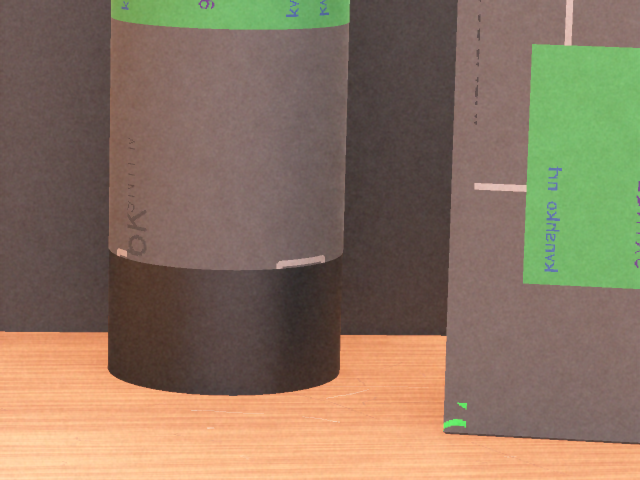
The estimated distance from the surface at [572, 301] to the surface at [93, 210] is 20 cm.
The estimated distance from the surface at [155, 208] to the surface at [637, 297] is 15 cm.
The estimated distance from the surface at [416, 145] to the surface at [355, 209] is 3 cm.
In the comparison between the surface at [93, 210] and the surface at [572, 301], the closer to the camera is the surface at [572, 301].
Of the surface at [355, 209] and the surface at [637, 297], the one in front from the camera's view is the surface at [637, 297].
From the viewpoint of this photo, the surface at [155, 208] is 78 cm away.
